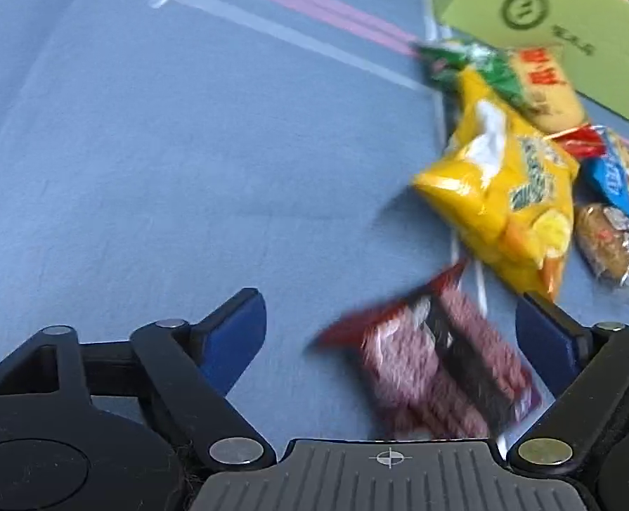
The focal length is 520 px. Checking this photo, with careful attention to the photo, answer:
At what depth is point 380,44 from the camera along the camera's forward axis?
11.51 inches

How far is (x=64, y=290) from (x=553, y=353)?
0.474ft

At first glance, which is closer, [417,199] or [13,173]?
[13,173]

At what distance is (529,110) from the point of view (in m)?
0.280

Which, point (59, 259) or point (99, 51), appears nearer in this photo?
point (59, 259)

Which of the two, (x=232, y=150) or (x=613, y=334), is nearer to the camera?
(x=613, y=334)

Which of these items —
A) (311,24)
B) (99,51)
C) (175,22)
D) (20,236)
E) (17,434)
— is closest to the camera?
(17,434)

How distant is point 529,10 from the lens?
0.318m

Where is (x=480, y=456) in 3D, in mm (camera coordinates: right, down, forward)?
(21, 27, 63)

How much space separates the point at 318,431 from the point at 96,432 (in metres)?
0.113

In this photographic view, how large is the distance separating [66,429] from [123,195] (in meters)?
0.127

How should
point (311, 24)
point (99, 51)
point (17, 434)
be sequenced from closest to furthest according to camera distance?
point (17, 434) < point (99, 51) < point (311, 24)

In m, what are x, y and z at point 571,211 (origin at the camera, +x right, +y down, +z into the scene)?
(0.128, -0.020, 0.241)

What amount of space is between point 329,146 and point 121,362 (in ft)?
0.533

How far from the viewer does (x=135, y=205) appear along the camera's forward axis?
0.182 meters

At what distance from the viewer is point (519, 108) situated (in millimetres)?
275

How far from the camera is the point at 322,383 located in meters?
0.180

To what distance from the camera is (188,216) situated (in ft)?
0.624

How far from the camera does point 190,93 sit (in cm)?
21.6

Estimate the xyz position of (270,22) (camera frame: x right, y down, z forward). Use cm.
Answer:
(-2.6, -12.3, 26.0)

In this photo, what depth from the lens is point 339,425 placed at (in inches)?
6.90

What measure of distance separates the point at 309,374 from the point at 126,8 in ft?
0.609

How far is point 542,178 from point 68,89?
22.3 cm
